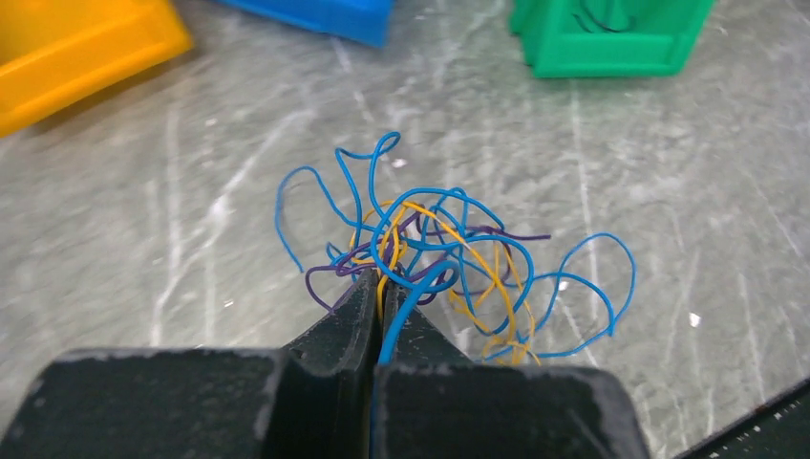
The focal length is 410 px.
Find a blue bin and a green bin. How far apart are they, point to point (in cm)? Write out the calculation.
Blue bin: at (352, 19), depth: about 25.9 cm
Green bin: at (586, 37), depth: about 27.8 cm
Offset across the image: about 15.6 cm
Depth offset = 27.8 - 25.9 = 1.9 cm
Distance = sqrt(offset across the image^2 + depth offset^2) = sqrt(15.6^2 + 1.9^2) = 15.7 cm
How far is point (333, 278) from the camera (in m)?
0.26
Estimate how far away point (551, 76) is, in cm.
29.4
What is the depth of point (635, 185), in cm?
31.7
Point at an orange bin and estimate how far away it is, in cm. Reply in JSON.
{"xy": [76, 43], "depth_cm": 22.2}
